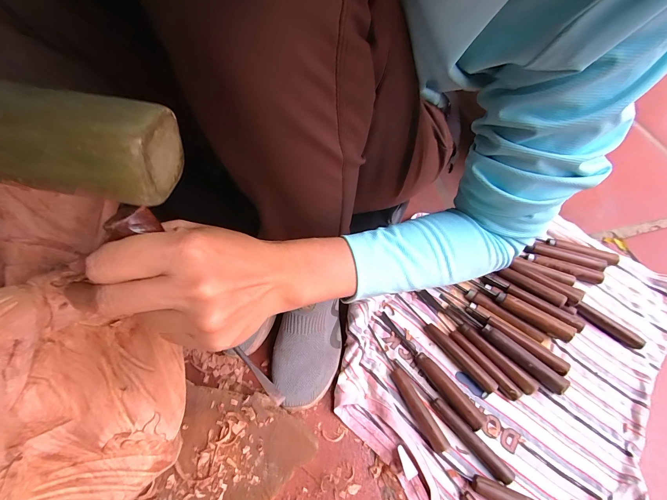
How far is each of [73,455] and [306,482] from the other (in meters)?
0.251

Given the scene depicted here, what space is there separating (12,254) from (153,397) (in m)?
0.149

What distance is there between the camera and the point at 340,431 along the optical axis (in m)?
0.390

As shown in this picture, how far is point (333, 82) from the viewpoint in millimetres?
160

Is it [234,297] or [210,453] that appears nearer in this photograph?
[234,297]

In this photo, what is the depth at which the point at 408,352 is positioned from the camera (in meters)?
0.442

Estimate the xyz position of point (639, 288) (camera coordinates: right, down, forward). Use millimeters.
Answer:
(504, 64, 518)

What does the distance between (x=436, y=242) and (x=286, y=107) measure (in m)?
0.155

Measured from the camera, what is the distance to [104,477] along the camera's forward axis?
0.695 feet

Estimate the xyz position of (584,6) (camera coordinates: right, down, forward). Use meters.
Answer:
(0.121, -0.117, 0.151)

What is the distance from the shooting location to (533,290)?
47.4cm

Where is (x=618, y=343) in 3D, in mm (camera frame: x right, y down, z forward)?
(421, 138, 465)

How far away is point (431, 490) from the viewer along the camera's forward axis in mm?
356

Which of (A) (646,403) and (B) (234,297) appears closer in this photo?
(B) (234,297)

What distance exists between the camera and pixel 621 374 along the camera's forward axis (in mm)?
440

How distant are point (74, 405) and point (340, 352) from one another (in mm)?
284

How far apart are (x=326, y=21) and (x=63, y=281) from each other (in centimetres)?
22.6

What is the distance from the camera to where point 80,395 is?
0.685 ft

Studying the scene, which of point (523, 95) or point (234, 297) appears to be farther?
point (523, 95)

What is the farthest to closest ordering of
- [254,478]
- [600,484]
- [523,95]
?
1. [600,484]
2. [254,478]
3. [523,95]

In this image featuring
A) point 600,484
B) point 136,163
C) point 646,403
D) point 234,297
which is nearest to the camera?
point 136,163

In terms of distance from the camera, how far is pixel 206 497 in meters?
0.296
